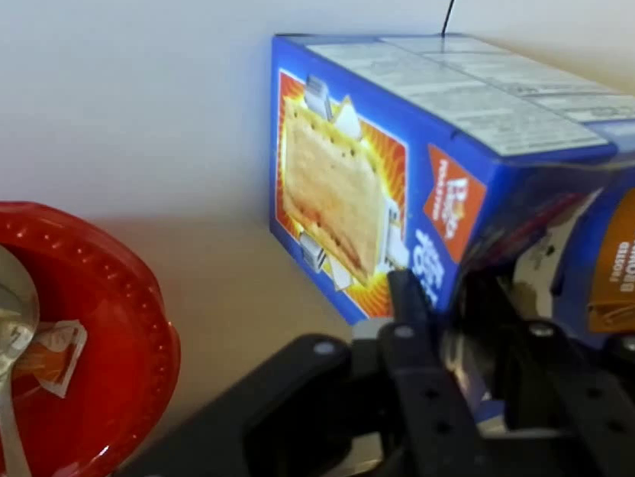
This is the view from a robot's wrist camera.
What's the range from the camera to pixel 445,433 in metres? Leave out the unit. 0.087
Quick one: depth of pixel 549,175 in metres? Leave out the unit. 0.132
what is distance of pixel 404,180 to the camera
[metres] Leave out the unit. 0.162
